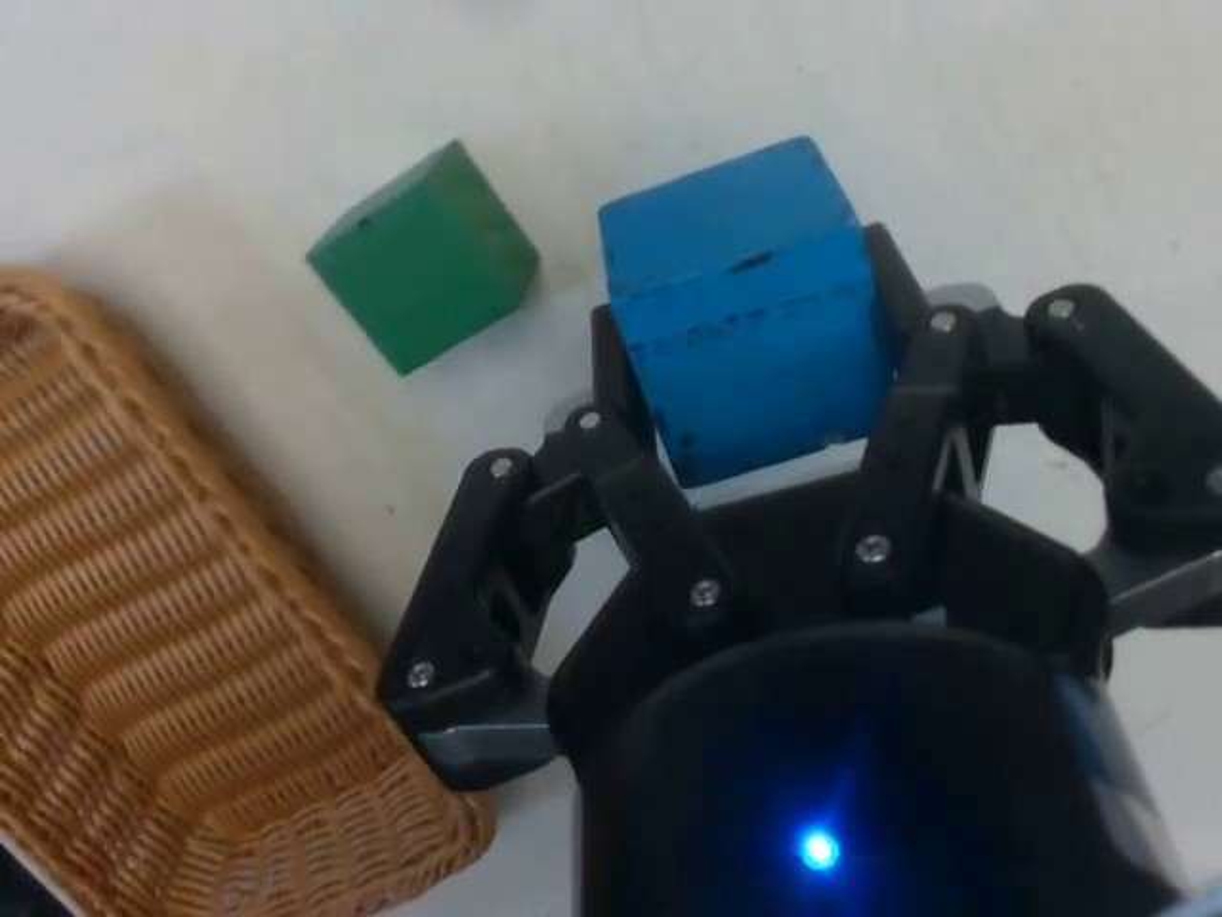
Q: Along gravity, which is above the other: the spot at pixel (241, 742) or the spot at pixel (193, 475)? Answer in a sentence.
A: It's the spot at pixel (193, 475).
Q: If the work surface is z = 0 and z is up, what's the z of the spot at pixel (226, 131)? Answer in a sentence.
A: Its height is 0.0 cm.
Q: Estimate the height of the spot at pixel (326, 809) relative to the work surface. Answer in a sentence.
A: It's 1.8 cm up.
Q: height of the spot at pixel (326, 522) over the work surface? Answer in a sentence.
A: It's 0.0 cm up.
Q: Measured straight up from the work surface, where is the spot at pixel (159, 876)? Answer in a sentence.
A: It's 4.1 cm up.
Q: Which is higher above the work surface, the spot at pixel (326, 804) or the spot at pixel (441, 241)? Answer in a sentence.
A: It's the spot at pixel (441, 241).
